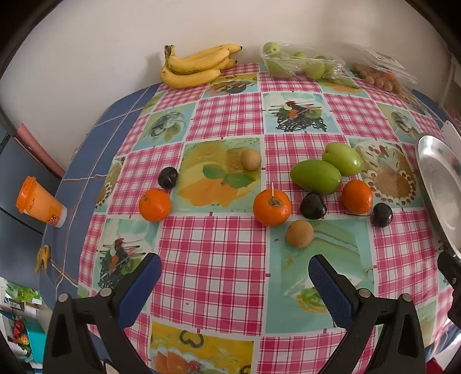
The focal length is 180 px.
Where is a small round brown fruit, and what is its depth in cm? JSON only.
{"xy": [300, 233], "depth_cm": 15.0}
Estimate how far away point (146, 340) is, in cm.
13.8
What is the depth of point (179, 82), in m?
0.349
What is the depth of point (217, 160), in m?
0.231
